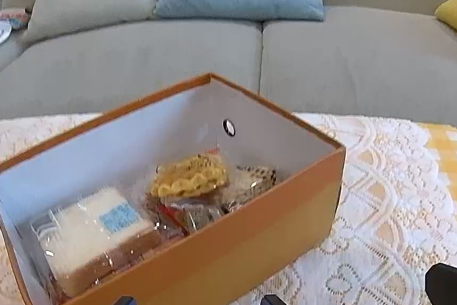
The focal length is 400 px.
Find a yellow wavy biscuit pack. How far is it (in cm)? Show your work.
Position in the image: (188, 175)
Edges: (148, 189), (228, 168)
Apparent size = √((228 − 148)² + (189 − 168)²) = 83 px
Real size ≈ 8.8 cm
Depth = focal length × real size ÷ apparent size = 400 × 8.8 ÷ 83 = 42.4 cm
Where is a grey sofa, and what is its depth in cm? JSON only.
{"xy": [381, 69], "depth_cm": 66.9}
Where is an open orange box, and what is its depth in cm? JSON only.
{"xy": [238, 243], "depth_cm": 31.2}
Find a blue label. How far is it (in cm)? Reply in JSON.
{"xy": [122, 216], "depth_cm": 38.1}
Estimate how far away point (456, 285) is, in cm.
12.2
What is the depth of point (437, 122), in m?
0.58
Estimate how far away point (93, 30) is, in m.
0.98
